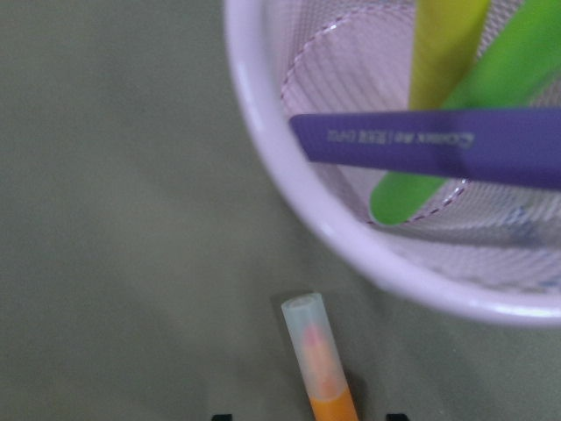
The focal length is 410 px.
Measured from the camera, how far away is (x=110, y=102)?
154mm

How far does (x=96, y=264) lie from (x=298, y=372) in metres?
0.09

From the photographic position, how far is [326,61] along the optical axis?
150 mm

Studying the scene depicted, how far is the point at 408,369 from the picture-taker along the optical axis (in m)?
0.16

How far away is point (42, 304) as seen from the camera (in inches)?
6.28

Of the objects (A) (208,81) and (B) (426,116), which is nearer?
(B) (426,116)

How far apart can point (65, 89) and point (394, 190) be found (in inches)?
4.97

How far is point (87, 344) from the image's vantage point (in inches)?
6.32

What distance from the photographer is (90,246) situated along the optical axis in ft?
0.52

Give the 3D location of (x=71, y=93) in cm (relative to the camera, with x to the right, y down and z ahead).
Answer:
(-7.9, -4.5, 15.4)

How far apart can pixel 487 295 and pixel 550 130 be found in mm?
33

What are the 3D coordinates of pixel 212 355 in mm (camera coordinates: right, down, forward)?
(-27, 57, 161)

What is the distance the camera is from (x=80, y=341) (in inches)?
6.32

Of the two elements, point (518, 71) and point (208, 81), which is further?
point (208, 81)

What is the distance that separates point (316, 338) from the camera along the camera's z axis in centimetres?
14.9

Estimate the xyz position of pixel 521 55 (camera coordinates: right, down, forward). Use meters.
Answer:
(0.048, -0.031, 0.080)

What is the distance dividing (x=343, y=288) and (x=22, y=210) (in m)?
0.13

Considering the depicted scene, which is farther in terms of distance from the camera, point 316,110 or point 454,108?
point 316,110

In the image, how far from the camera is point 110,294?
0.522 ft

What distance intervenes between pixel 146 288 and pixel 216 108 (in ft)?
0.25

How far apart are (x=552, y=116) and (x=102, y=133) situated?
5.63 inches
